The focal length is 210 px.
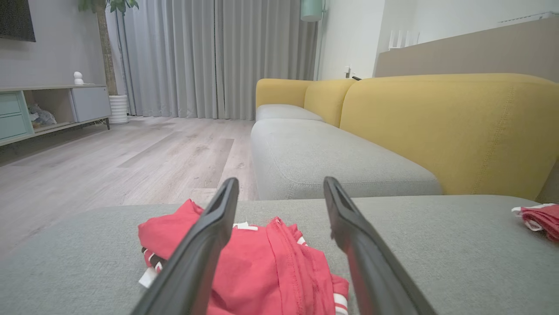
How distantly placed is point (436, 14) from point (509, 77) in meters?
1.25

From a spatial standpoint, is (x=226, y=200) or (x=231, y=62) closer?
(x=226, y=200)

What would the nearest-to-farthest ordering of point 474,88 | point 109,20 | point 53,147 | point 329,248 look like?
1. point 329,248
2. point 474,88
3. point 53,147
4. point 109,20

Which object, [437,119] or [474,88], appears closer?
[474,88]

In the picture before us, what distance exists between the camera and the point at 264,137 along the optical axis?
3.536 feet

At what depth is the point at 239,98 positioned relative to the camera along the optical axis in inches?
137.01

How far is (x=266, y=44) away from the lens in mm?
3255

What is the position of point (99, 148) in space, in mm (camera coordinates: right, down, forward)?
(-1531, -156, 1763)

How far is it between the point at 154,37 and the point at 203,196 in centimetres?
311.6

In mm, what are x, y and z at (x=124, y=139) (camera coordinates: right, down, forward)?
(-1526, -271, 2062)

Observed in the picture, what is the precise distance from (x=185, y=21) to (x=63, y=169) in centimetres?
270.7

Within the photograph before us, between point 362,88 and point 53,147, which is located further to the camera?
point 53,147

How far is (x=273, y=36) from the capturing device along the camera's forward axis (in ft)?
10.58

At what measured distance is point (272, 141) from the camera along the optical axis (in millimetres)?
957

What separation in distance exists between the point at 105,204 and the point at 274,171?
2.949 ft

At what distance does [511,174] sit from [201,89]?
141.12 inches

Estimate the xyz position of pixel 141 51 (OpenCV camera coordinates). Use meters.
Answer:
(-2.037, -1.702, 3.068)

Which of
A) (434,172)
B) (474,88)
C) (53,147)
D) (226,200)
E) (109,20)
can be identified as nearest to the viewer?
(226,200)

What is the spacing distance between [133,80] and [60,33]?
1.16 m

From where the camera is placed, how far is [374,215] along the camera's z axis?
0.37 metres

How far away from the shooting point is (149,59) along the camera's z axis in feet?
10.24

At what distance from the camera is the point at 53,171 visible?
1304 millimetres

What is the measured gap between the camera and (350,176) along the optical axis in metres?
0.64
